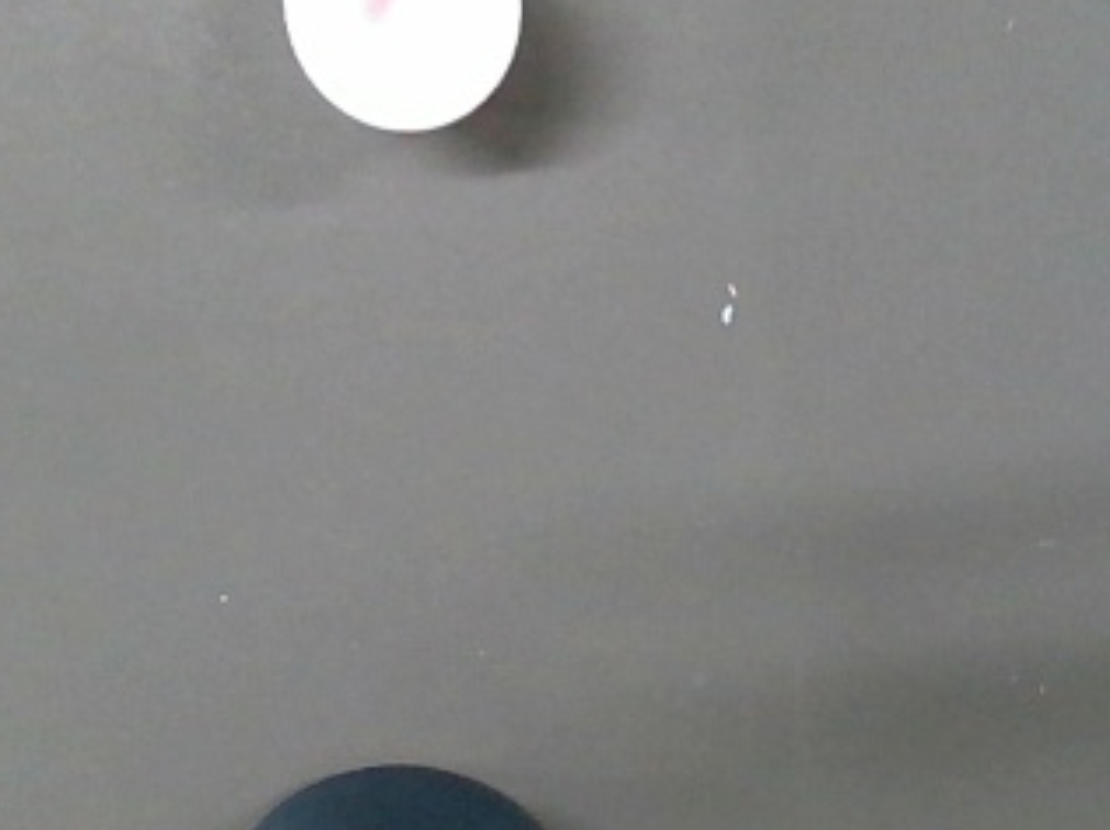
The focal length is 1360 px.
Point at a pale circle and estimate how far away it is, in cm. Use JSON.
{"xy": [404, 8], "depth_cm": 49.3}
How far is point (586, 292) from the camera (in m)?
0.54
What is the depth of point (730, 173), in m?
0.53
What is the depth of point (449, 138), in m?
0.52
